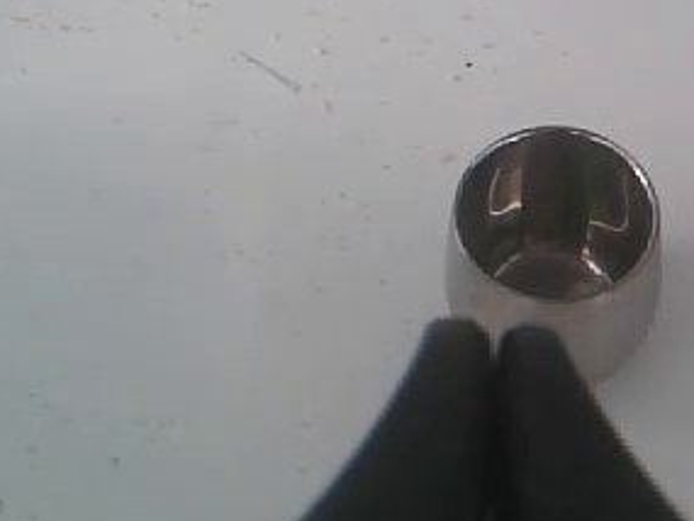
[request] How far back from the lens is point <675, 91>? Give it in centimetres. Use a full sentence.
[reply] The estimated depth of point <675, 91> from the camera is 49.1 cm.
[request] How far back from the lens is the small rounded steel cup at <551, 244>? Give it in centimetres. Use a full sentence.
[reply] The estimated depth of the small rounded steel cup at <551, 244> from the camera is 44.0 cm.
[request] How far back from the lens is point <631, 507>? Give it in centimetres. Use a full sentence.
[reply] The estimated depth of point <631, 507> from the camera is 8.5 cm.
